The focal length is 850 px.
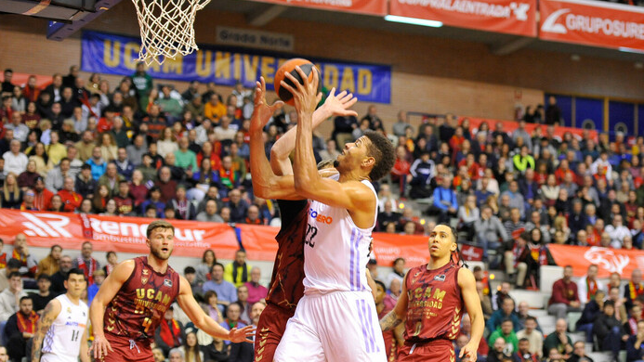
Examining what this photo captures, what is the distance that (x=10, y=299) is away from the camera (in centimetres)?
1210

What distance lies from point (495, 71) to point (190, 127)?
1108cm

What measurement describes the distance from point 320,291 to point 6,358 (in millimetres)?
6584

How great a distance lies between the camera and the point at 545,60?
26.1 metres

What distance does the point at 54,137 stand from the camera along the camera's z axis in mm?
15807

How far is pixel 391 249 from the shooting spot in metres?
16.2

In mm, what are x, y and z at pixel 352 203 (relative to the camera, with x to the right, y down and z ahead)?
(195, 145, 5402)

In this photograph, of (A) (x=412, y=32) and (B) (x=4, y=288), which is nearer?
(B) (x=4, y=288)

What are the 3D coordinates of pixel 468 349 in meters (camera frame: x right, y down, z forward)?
(1.20, 1.38, 6.96)

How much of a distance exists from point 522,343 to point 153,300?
8077 mm

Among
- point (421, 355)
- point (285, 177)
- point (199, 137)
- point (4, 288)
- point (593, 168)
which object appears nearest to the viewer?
point (285, 177)

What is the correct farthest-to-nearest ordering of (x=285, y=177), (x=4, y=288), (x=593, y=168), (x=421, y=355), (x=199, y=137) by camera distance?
(x=593, y=168)
(x=199, y=137)
(x=4, y=288)
(x=421, y=355)
(x=285, y=177)

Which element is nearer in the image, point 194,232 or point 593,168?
point 194,232

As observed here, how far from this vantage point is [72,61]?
20706 millimetres

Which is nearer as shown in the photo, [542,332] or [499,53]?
[542,332]

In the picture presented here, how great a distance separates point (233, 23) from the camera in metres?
22.5

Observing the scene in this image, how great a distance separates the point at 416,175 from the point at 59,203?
8135 mm

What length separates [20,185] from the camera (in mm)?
14870

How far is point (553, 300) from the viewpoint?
16232 millimetres

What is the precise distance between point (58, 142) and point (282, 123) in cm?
502

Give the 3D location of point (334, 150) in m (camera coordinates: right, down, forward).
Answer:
(0.26, -0.66, 18.58)

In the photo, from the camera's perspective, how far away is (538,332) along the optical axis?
14521 mm

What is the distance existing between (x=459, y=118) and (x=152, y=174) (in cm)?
950
